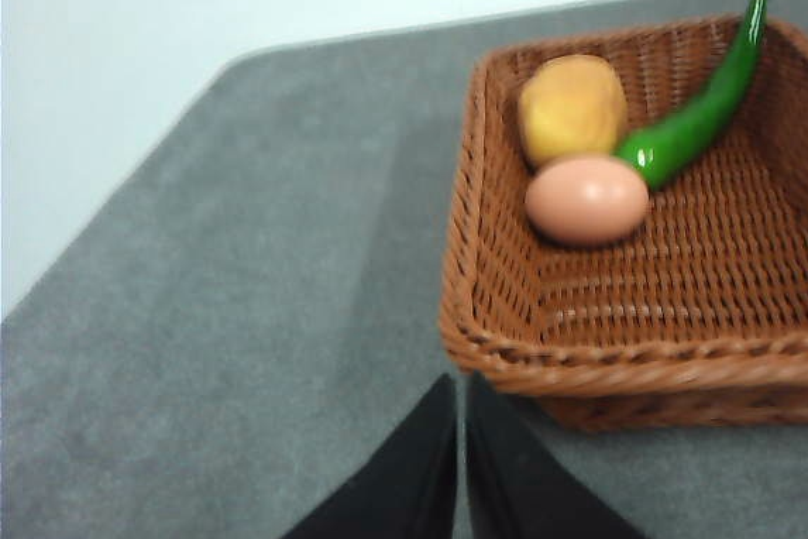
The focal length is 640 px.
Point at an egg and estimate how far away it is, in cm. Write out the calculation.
Pixel: (587, 199)
Edges: (525, 201), (649, 201)
Span in pixels = 649 - 525 = 124 px
Physical span ≈ 5.9 cm
Distance = focal length × physical span / span in pixels = 640 × 5.9 / 124 = 30.5 cm
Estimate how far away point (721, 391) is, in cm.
21.1
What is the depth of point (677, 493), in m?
0.224
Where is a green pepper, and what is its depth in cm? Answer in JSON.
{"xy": [698, 117], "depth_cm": 35.6}
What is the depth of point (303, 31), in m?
0.704
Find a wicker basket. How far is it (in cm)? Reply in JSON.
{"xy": [677, 323], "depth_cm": 27.5}
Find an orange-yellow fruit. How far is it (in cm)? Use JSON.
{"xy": [571, 107], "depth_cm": 34.2}
